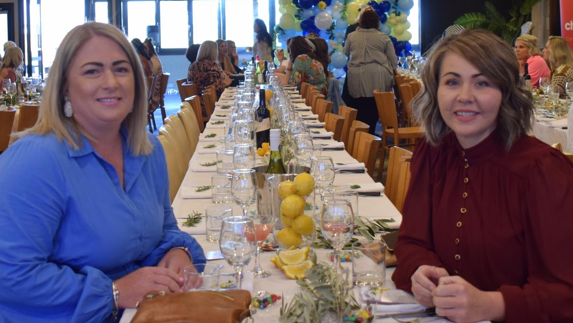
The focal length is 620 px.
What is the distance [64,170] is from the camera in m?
1.74

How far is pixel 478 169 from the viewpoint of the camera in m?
1.83

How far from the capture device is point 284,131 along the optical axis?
3.48 m

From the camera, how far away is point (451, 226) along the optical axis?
6.04 ft

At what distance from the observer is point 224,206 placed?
221cm

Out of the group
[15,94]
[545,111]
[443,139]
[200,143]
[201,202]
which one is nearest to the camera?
[443,139]

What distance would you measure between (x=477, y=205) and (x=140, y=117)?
1.11 meters

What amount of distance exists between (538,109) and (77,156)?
5208 millimetres

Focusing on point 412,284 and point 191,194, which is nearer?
point 412,284

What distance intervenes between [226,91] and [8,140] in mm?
4617

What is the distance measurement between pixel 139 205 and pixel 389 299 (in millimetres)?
818

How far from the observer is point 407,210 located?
1.96 metres

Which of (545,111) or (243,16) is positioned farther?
(243,16)

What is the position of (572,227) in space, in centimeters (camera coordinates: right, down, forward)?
(74, 17, 161)

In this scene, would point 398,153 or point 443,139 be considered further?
point 398,153

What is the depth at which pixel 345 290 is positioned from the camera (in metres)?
1.44

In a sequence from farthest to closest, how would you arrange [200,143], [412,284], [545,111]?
1. [545,111]
2. [200,143]
3. [412,284]

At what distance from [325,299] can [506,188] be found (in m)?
0.66

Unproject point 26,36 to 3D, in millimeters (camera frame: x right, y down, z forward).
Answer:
(-6653, -3184, 15920)

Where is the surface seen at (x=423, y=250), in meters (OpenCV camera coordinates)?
(0.41, 0.26, 1.85)

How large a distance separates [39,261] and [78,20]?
15.6m

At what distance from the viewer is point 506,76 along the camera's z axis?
177cm

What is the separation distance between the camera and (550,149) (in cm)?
172
